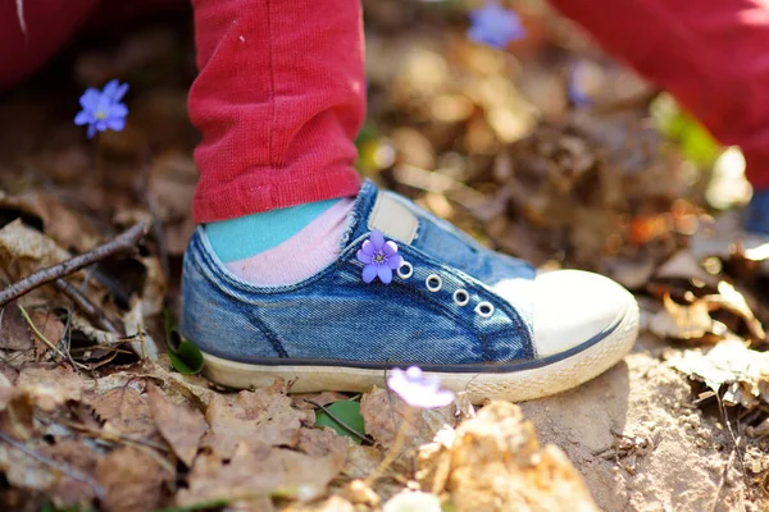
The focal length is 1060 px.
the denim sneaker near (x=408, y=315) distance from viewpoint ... 45 cm
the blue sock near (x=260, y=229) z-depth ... 45 cm
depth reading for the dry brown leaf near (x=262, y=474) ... 39 cm
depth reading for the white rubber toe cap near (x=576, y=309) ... 46 cm
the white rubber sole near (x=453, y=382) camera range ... 45 cm
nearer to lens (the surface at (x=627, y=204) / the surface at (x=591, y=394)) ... the surface at (x=591, y=394)
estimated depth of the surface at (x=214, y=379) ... 48 cm
